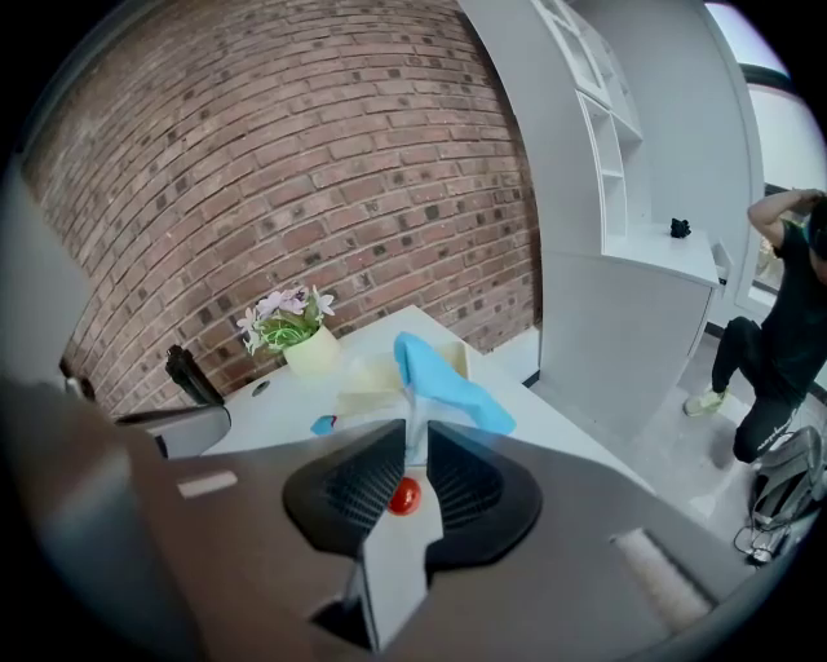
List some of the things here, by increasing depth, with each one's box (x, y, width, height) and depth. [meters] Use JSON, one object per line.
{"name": "blue cloth", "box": [394, 332, 122, 102], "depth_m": 0.091}
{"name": "potted flower plant", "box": [236, 286, 103, 90], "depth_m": 0.357}

